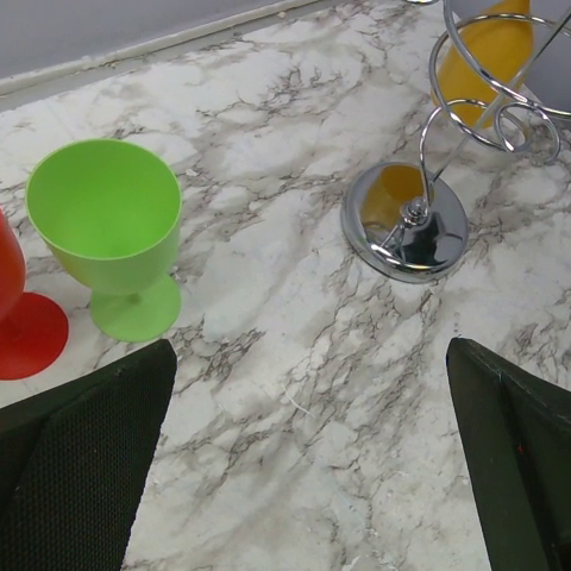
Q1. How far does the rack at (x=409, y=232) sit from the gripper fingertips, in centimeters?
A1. approximately 37.2 cm

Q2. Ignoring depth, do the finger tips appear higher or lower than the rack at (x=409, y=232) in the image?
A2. lower

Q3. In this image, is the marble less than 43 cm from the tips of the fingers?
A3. yes

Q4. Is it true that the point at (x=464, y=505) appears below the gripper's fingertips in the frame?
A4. yes

